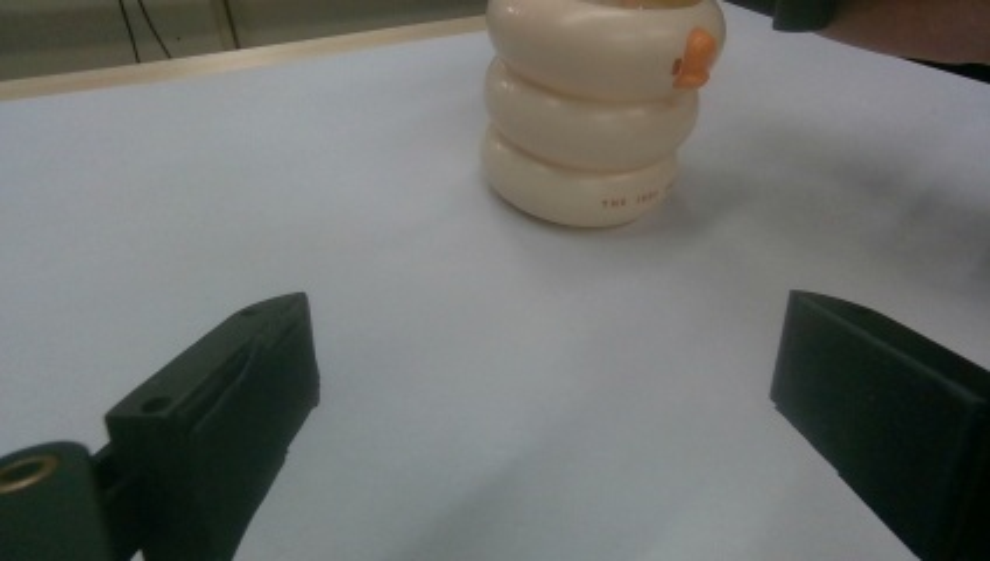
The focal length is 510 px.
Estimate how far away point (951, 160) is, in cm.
33.7
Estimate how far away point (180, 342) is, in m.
0.19
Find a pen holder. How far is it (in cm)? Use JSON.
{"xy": [603, 64], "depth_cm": 19.3}
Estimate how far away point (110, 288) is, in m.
0.20
